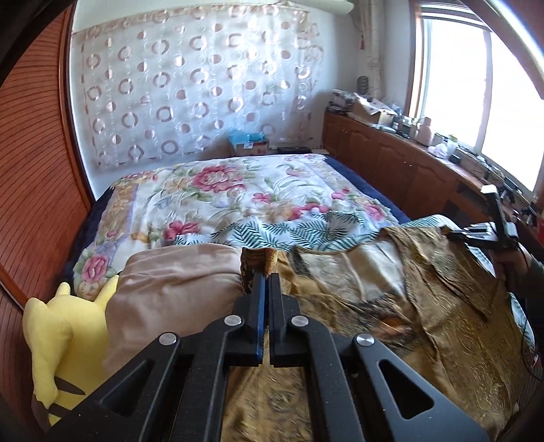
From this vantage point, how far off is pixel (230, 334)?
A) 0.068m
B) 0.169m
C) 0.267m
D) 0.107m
A
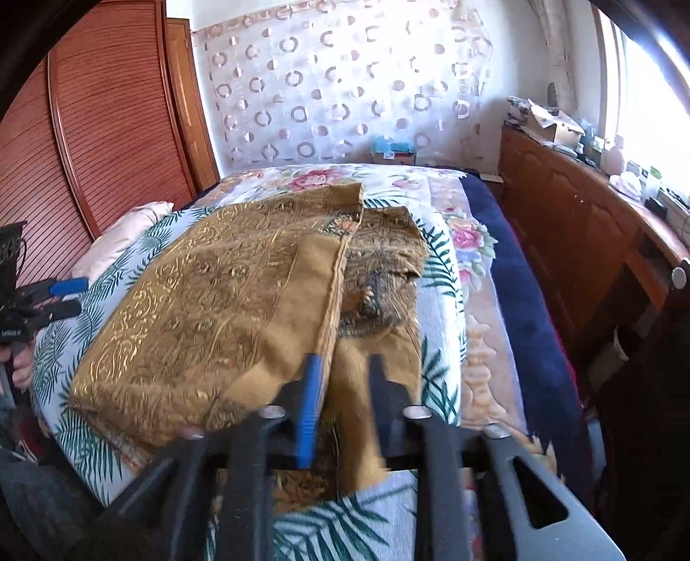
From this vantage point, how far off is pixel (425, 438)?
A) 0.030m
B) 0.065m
B
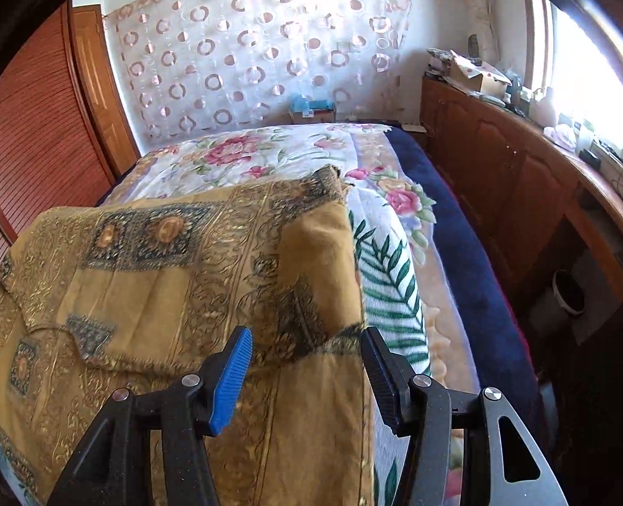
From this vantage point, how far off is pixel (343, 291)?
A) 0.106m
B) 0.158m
B
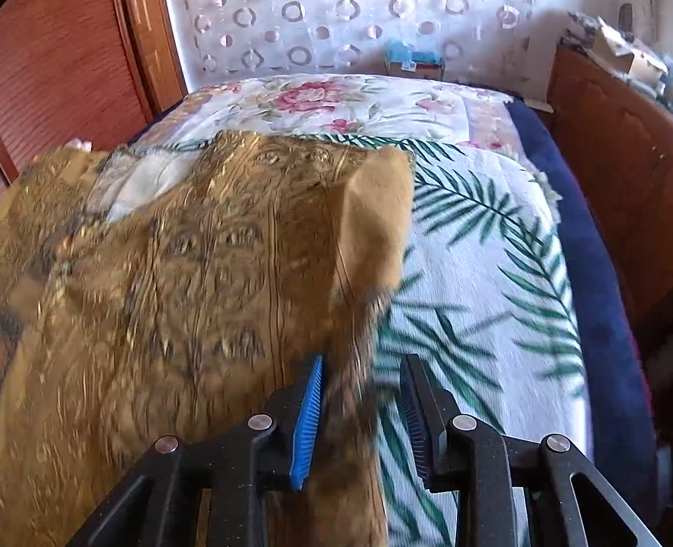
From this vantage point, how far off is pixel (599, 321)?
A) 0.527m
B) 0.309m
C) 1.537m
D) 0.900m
B
